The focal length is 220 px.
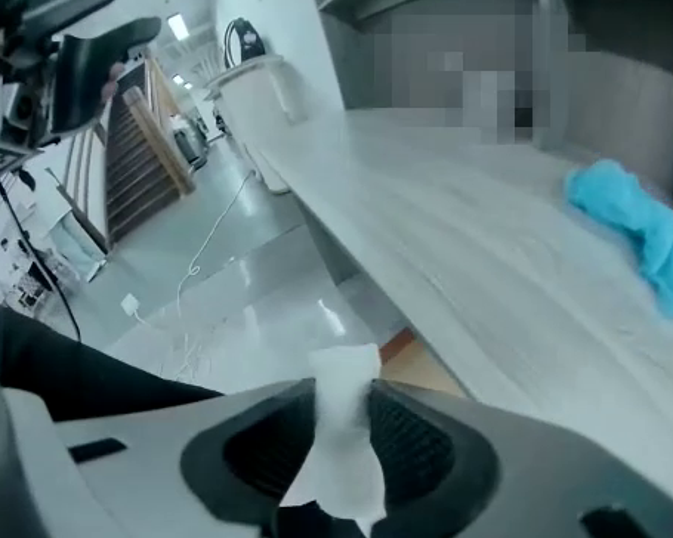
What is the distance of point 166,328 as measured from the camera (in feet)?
3.488

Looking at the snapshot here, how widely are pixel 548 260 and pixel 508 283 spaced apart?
0.046m

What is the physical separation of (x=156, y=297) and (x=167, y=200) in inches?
79.63

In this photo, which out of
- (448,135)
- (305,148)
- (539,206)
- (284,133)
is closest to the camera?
(539,206)

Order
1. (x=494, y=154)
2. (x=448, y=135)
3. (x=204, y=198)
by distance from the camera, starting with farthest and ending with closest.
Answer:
(x=204, y=198) → (x=448, y=135) → (x=494, y=154)

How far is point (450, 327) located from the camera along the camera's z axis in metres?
0.132

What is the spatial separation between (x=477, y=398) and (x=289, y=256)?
110.8 cm

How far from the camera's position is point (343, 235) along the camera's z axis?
0.222 metres

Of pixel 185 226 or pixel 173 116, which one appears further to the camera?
pixel 173 116

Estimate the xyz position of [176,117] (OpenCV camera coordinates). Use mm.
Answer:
(-2784, -2617, 2979)

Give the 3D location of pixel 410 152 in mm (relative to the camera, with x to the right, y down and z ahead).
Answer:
(114, -181, 314)

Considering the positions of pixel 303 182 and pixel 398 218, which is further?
pixel 303 182

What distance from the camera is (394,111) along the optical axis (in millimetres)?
525

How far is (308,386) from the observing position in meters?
0.105

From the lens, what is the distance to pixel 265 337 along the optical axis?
104.6 cm

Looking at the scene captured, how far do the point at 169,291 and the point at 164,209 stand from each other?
189.3 cm

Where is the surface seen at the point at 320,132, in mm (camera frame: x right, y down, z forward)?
(-46, -368, 547)

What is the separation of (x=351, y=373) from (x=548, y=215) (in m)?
0.231

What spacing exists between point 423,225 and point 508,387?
0.492ft

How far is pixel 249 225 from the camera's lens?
127.2 centimetres

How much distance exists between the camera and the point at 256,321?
112.4cm

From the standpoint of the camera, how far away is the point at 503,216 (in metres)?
0.178

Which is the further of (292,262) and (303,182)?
(292,262)
